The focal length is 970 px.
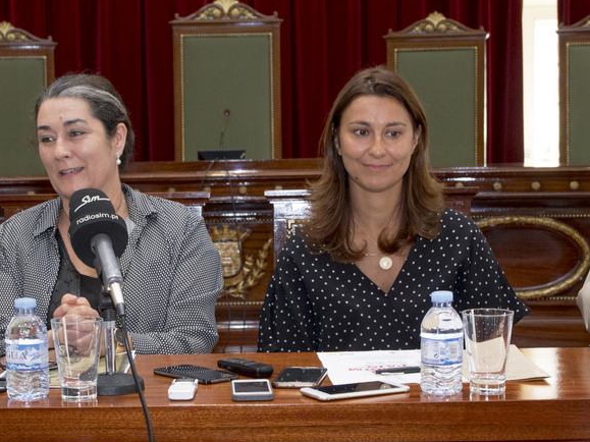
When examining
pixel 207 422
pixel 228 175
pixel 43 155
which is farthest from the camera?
pixel 228 175

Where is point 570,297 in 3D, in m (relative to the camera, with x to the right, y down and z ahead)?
(1.12, 0.32, 4.03)

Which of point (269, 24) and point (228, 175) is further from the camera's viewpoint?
point (269, 24)

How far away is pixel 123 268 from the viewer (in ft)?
6.27

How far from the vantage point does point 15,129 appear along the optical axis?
4.96 m

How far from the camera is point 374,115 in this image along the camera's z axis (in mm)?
1907

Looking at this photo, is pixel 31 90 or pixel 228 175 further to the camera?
pixel 31 90

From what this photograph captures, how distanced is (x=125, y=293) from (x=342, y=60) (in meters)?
4.32

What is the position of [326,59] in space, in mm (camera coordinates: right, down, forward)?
(187, -988, 5970)

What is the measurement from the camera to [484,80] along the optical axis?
4.93 m

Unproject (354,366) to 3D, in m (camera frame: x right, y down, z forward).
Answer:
(0.09, 0.22, 1.46)

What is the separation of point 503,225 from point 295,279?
2.26 meters

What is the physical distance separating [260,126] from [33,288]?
10.5 feet

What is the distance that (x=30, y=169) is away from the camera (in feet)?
16.3

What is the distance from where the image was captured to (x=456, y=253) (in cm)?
192

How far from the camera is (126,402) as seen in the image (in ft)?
3.98

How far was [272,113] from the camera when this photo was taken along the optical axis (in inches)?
197

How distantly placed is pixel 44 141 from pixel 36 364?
79cm

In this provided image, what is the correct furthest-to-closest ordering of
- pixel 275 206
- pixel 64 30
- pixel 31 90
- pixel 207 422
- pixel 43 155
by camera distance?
1. pixel 64 30
2. pixel 31 90
3. pixel 275 206
4. pixel 43 155
5. pixel 207 422

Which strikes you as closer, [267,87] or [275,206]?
[275,206]

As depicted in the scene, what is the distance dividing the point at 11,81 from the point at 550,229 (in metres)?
2.77

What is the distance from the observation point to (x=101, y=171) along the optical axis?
6.28ft

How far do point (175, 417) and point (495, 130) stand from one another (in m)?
5.09
